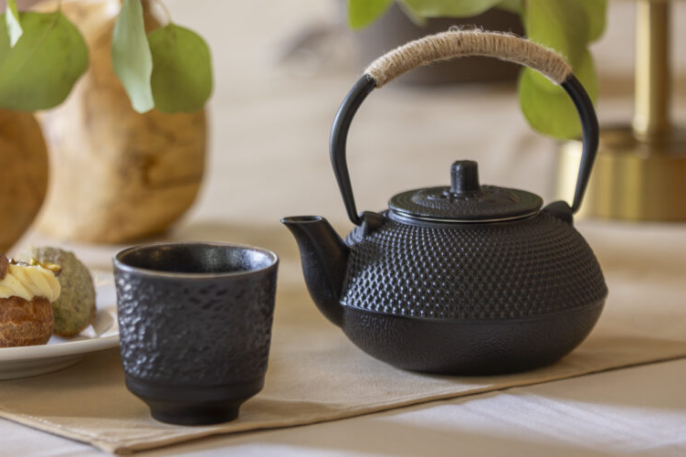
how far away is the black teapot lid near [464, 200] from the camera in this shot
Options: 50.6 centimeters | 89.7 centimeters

89.7 centimeters

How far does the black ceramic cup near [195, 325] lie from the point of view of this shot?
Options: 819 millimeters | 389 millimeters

819 millimeters

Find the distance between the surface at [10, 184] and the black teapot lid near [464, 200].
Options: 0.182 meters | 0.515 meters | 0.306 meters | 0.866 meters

0.306 meters

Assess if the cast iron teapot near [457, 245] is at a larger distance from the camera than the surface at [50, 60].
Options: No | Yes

No

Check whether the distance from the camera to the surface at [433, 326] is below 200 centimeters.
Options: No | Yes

Yes

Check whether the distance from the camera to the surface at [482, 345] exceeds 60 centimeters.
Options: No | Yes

Yes

